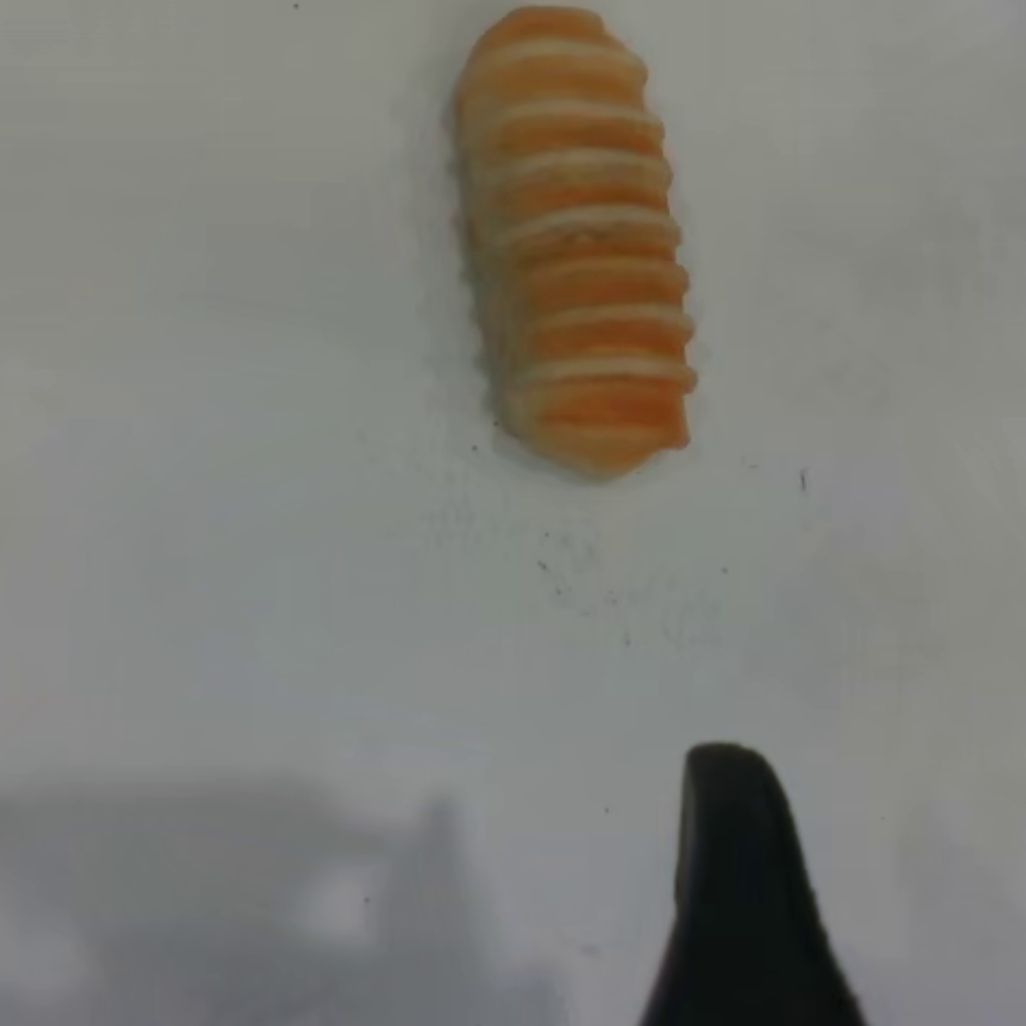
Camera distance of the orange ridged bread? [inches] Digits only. 15.4
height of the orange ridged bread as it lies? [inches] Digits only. 1.7
